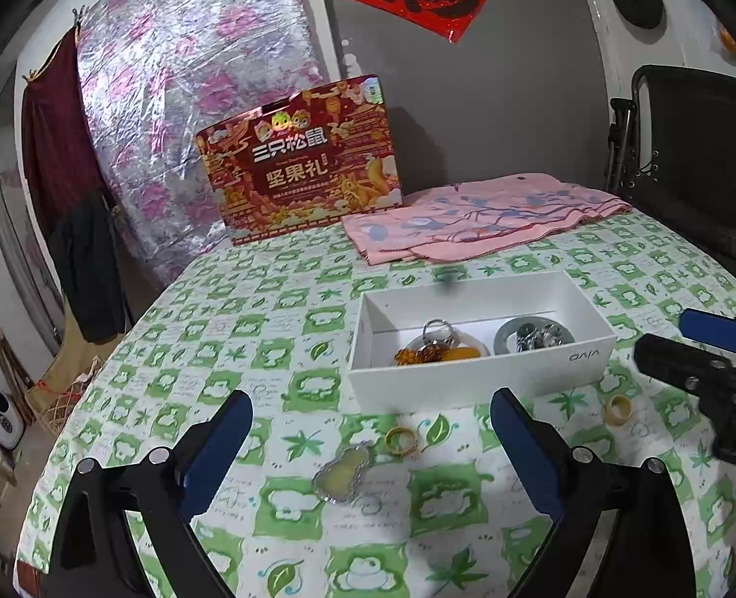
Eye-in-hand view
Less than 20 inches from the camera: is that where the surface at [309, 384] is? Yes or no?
Yes
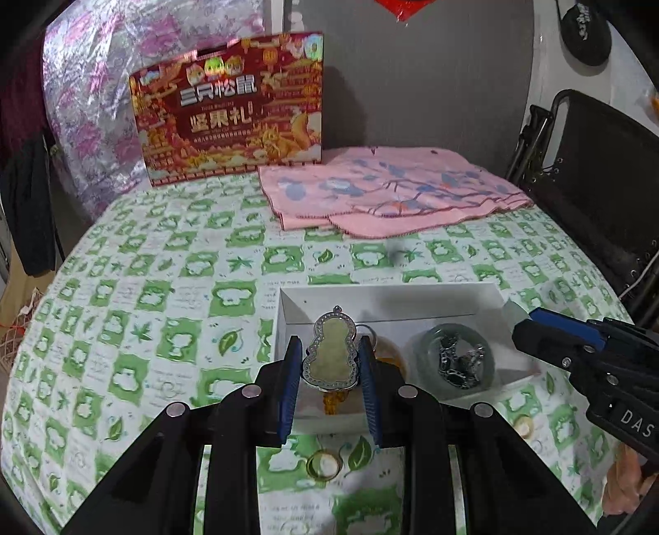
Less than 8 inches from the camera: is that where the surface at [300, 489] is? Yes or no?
Yes
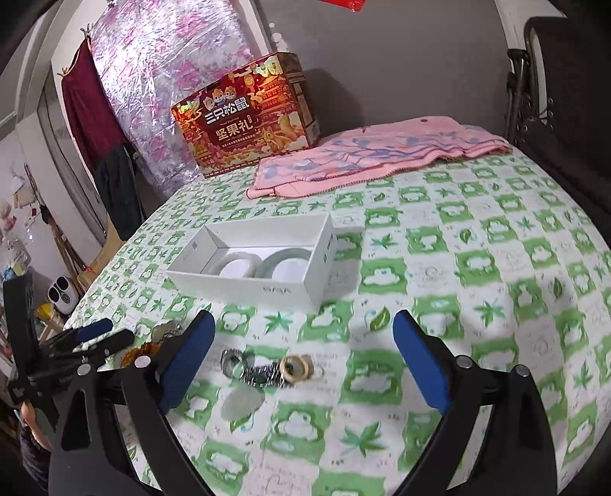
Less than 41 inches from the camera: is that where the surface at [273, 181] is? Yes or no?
Yes
